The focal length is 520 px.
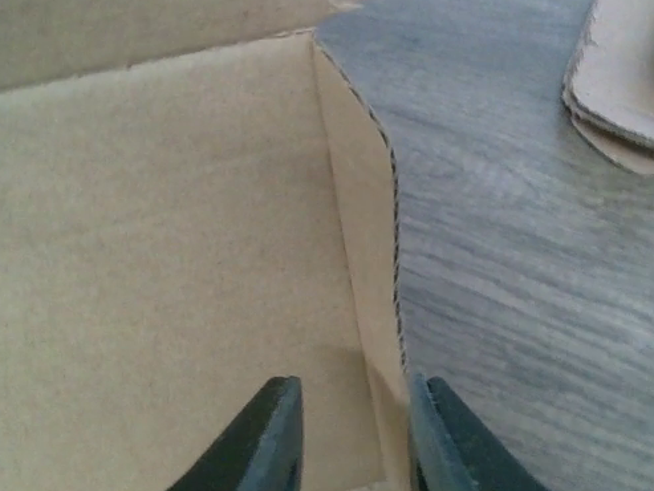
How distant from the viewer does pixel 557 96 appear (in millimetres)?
266

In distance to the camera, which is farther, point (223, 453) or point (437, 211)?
point (437, 211)

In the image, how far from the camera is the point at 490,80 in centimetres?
27.8

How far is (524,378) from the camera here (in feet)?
0.614

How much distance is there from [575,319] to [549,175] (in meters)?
0.073

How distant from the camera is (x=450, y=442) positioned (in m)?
0.072

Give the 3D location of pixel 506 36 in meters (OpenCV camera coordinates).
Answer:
(0.107, -0.125, 0.298)

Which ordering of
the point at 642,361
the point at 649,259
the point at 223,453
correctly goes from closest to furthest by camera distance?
the point at 223,453
the point at 642,361
the point at 649,259

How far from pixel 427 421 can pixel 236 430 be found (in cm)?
2.8

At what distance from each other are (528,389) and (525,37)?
212 millimetres

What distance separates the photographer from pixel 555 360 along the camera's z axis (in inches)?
7.47

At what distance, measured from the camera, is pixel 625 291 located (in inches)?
7.94

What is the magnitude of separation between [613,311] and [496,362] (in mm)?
52

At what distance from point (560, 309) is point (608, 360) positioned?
0.96 inches

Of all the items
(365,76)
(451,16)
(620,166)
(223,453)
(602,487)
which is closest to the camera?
(223,453)

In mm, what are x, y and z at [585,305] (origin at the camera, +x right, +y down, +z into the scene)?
(102, 24, 200)

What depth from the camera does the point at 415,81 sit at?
11.12 inches

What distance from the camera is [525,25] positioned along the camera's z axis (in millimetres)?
302

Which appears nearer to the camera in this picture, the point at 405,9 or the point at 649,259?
the point at 649,259

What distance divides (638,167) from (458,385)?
132 mm

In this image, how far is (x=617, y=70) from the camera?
256 mm

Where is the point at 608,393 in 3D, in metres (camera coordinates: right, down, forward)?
(0.100, 0.052, 0.181)

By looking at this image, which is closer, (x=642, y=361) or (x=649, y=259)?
(x=642, y=361)
